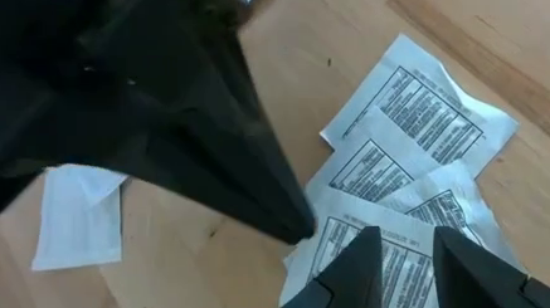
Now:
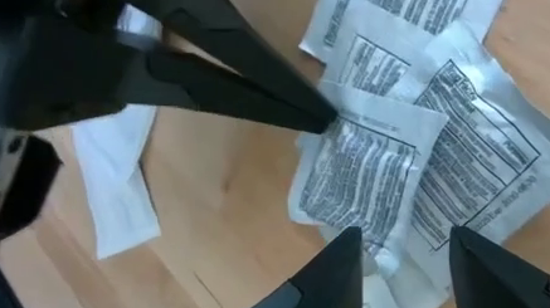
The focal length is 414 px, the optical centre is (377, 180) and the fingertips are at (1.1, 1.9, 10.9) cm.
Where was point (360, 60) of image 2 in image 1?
[368, 161]
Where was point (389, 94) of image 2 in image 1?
[388, 197]
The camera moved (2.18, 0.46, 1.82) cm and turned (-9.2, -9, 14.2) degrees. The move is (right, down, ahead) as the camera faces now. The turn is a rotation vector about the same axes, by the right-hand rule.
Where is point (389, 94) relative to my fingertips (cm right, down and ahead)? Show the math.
Same point in image 1: (388, 197)
Lens distortion: small
Corrected for the turn = (388, 197) rotated by (9.2, 9, -14.2) degrees = (449, 119)
Shift in x = 449 - 389 = 60 px
Pixels from centre = 449 - 377 = 72 px
Depth = (focal length * move right - pixels from centre * move ahead) / shift = (414 * 2.18 - 72 * 1.82) / 60 = (902.52 - 131.04) / 60 = 771.48 / 60 = 12.9 cm
Right of the camera = (x - centre x) * depth / focal length = (389 - 377) * 12.9 / 414 = 0.4 cm
Down from the camera = (y - centre y) * depth / focal length = (94 - 180) * 12.9 / 414 = -2.7 cm
From the fingertips = (right, down, depth) - fingertips = (0.4, -2.7, 12.9) - (1.1, 1.9, 10.9) = (-0.7, -4.6, 2.0) cm
Would the fingertips close on that exact spot? no
